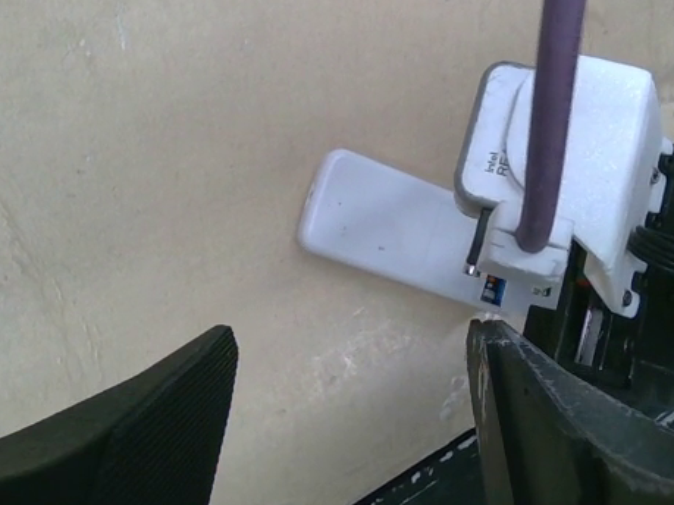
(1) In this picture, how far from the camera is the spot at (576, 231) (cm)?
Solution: It's roughly 15.1cm from the lens.
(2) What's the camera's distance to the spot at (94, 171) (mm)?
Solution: Close to 297mm.
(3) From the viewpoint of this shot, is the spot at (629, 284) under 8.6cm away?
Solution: no
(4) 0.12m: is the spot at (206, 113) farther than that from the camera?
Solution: yes
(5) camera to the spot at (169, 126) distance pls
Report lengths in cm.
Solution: 30.5cm, roughly.
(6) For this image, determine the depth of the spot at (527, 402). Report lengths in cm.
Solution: Looks like 9.4cm.
